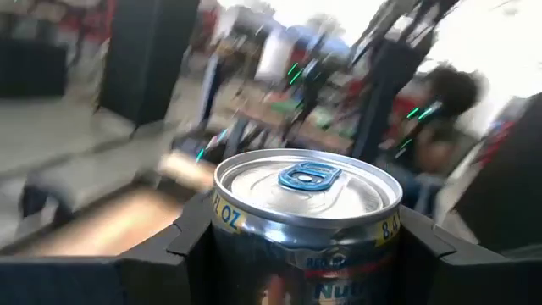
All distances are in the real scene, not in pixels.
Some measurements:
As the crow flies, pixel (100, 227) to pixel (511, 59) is 14.1 feet.
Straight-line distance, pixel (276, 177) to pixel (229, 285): 0.1 feet.
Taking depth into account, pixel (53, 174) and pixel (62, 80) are 5.0 feet apart.
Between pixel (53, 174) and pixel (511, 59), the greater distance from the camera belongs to pixel (511, 59).
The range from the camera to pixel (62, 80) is 9.3 feet.
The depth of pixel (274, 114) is 5.3 feet.
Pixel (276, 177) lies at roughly 0.3 feet from the camera.
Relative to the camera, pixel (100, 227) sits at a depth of 1.3 feet.
